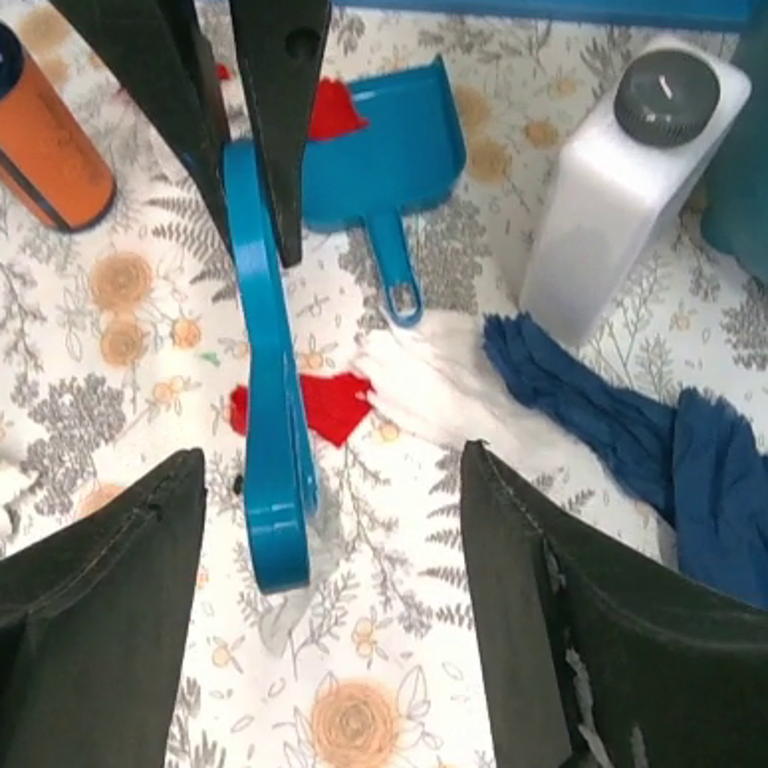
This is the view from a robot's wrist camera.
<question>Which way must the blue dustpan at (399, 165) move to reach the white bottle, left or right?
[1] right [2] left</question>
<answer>[1] right</answer>
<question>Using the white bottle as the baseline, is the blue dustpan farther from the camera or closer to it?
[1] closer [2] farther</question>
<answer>[2] farther</answer>
